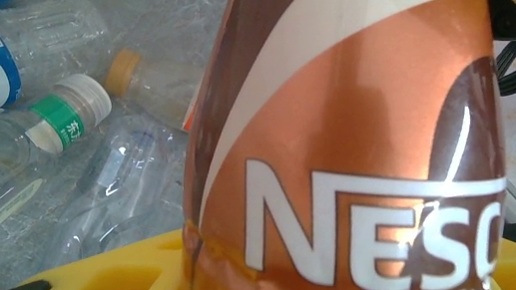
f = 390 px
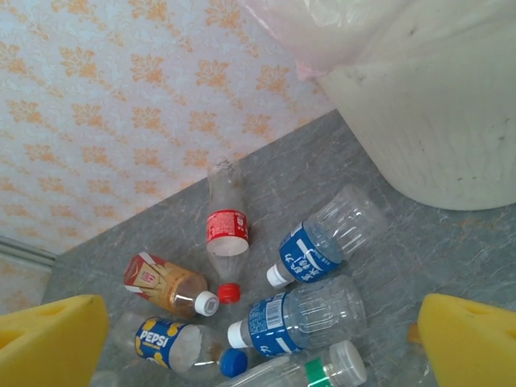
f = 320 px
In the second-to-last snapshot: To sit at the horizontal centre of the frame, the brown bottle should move left.
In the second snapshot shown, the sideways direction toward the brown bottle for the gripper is left.
